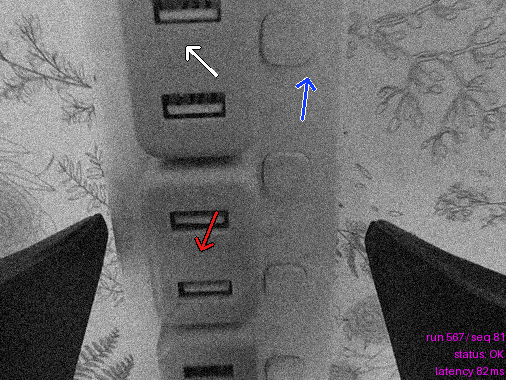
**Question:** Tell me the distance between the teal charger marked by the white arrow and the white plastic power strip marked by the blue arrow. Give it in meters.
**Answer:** 0.055

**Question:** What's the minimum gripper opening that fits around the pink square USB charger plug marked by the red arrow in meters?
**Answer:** 0.025

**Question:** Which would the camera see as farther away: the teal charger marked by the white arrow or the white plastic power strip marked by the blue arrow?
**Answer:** white plastic power strip

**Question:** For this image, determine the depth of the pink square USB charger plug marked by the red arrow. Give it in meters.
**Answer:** 0.093

